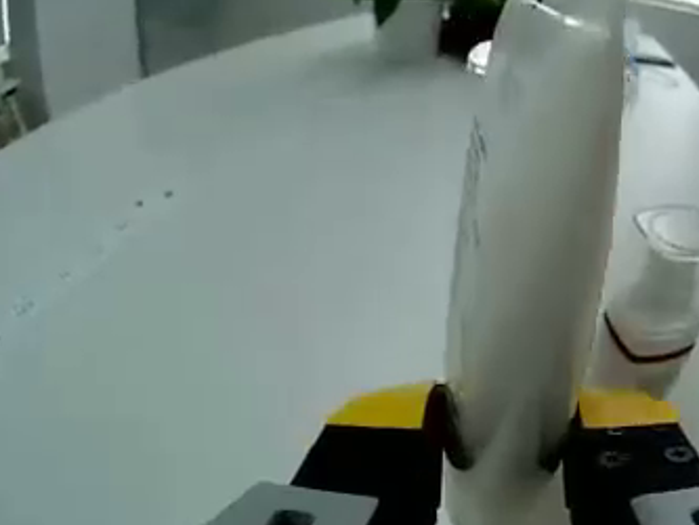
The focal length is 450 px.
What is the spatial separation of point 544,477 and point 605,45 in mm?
91

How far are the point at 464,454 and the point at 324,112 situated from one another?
0.534 m

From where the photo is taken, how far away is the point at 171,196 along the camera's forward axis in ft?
1.347

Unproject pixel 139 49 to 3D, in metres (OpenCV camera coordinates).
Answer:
(-1.533, -1.303, 2.536)

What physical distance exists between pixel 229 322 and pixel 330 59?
0.727 meters

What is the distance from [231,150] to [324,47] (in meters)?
0.614

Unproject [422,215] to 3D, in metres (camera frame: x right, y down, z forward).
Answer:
(0.058, -0.037, 0.346)

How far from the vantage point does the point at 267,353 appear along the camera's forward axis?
24.8 cm

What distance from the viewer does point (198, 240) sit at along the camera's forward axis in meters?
0.346

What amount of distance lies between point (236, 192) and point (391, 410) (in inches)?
13.54

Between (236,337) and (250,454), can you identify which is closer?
(250,454)

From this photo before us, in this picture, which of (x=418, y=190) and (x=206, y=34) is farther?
(x=206, y=34)

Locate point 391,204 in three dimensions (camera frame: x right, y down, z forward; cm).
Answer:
(3.5, -4.7, 36.4)

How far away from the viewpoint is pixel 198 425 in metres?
0.211

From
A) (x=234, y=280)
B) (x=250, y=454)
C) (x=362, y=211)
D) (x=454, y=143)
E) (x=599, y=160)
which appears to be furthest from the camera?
(x=454, y=143)

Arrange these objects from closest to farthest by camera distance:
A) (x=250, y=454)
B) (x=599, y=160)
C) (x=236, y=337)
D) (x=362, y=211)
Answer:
(x=599, y=160)
(x=250, y=454)
(x=236, y=337)
(x=362, y=211)

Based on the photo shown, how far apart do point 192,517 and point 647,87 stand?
0.879 metres

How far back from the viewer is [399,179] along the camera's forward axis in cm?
39.7

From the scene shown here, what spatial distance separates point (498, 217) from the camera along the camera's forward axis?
0.208 feet

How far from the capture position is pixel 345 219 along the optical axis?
35.2cm

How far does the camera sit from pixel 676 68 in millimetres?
778

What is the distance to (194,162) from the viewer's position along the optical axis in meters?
0.470

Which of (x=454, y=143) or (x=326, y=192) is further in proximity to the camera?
(x=454, y=143)
